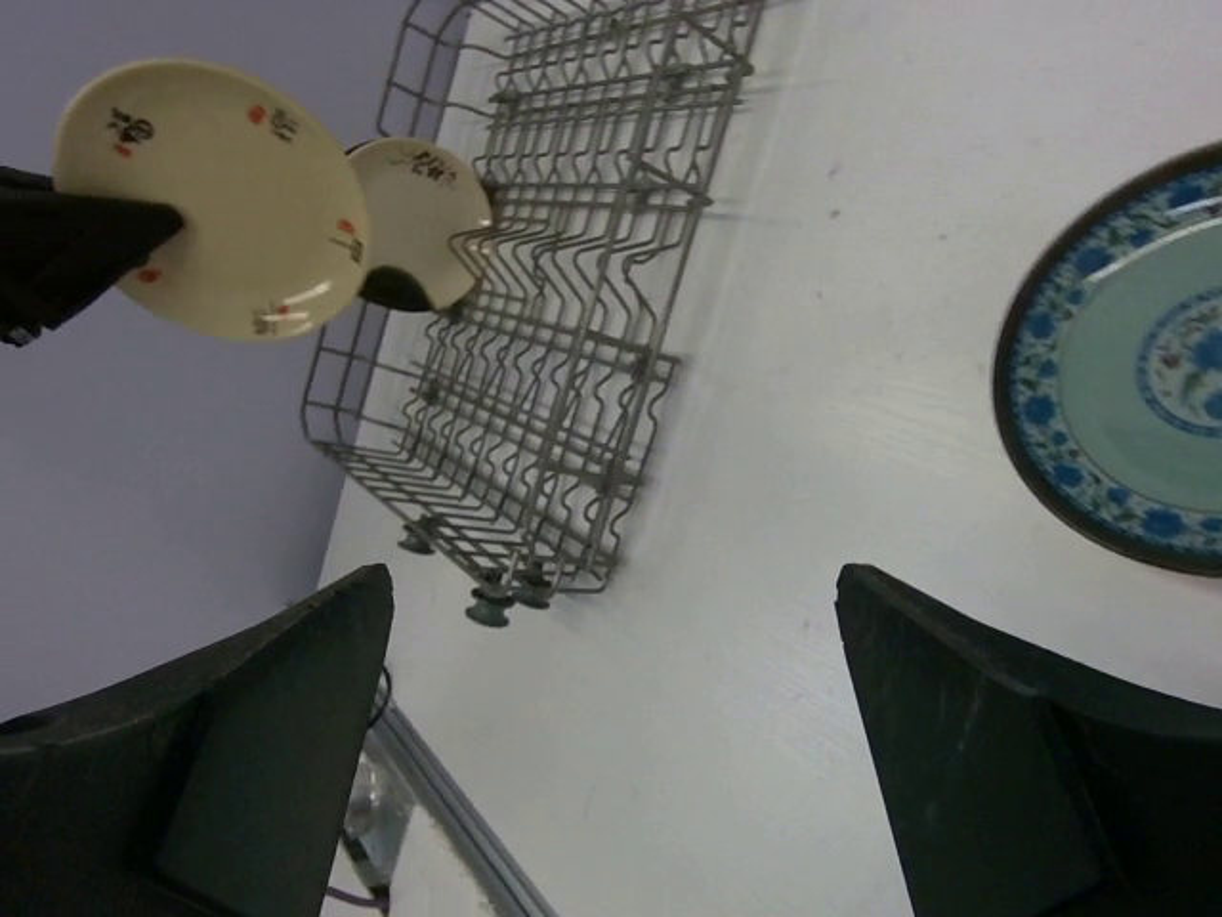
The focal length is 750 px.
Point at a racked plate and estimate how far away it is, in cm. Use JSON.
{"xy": [421, 220], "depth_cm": 66.0}
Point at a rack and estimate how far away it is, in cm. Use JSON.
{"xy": [556, 325], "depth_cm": 60.2}
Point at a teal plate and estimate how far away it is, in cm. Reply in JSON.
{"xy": [1137, 383], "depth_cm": 27.0}
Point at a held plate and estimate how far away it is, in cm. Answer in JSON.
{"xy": [218, 191], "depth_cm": 39.3}
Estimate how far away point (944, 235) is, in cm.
37.5
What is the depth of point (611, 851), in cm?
48.0
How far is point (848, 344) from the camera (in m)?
0.407
